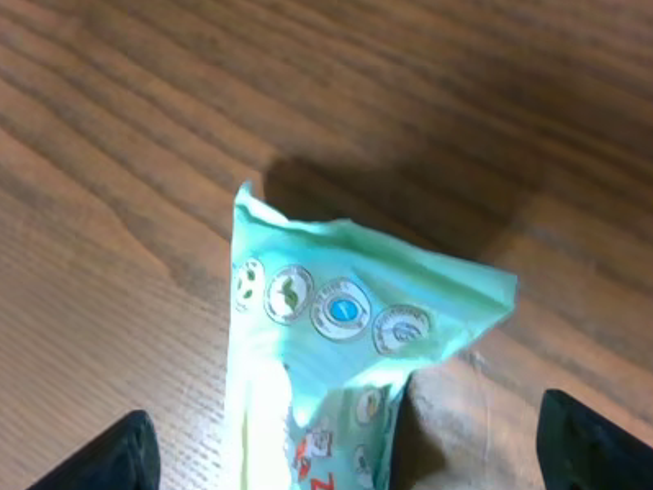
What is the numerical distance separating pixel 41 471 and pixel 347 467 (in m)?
0.138

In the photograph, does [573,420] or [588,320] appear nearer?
[573,420]

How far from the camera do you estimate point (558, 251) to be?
0.142 meters

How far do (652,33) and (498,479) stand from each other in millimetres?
126

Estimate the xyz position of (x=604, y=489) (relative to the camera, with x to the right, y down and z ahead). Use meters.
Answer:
(0.037, 0.033, 0.070)

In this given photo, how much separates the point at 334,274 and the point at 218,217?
0.063 metres

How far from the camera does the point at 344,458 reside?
0.443ft

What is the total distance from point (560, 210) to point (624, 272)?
0.90 inches

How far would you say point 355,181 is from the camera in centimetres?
15.9

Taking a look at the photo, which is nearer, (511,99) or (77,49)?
(511,99)

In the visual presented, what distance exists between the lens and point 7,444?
0.685 feet

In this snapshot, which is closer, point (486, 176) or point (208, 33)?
point (486, 176)

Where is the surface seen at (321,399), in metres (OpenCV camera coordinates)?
(-0.001, 0.035, 0.122)

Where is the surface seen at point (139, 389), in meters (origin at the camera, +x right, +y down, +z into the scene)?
(-0.066, 0.051, 0.187)

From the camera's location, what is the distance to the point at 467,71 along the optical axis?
0.483ft

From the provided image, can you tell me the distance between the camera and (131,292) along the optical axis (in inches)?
7.33

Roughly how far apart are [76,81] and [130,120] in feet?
0.089

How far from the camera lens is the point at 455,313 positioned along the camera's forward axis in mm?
117

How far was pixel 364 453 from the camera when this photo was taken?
14.3 centimetres

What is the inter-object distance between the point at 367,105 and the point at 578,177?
62 mm

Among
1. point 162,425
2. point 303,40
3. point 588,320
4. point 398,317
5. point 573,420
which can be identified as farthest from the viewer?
point 162,425

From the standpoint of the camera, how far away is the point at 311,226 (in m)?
0.136

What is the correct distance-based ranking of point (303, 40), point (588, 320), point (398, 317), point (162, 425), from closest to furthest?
point (398, 317) → point (588, 320) → point (303, 40) → point (162, 425)
